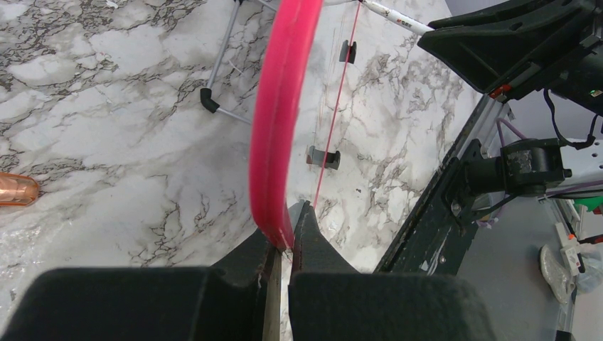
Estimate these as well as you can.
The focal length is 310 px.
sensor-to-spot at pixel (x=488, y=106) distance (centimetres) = 70
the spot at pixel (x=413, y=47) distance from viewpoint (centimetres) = 55
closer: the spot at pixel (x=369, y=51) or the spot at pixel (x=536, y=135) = spot at pixel (x=369, y=51)
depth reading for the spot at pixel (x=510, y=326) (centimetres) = 59
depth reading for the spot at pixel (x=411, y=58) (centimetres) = 54
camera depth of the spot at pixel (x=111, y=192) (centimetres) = 24
